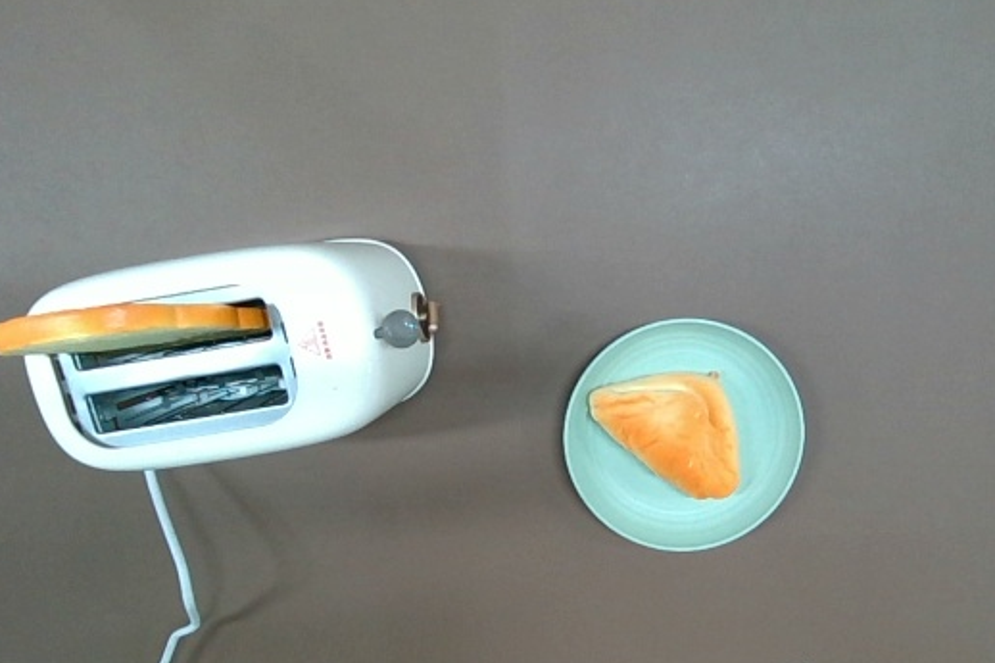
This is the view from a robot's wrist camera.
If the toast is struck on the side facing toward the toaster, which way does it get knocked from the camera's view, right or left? left
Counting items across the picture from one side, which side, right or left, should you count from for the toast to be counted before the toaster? left
